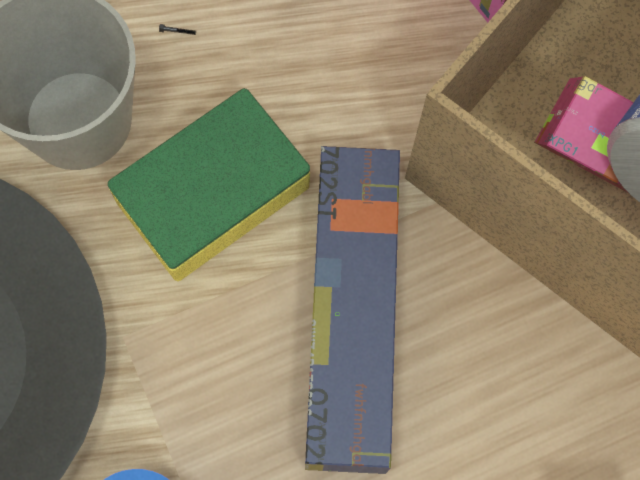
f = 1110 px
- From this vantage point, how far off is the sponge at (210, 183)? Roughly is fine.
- Approximately 61 cm
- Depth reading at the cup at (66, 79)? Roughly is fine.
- Approximately 66 cm
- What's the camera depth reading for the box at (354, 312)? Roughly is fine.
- Approximately 59 cm
